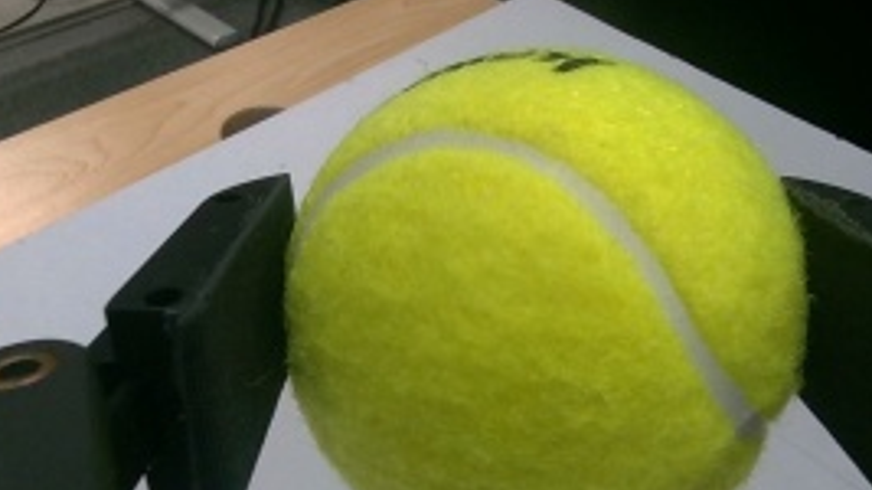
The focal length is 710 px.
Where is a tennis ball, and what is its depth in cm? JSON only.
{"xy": [547, 302], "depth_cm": 7.8}
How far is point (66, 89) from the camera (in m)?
1.49
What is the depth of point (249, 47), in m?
0.48
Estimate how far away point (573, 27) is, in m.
0.51
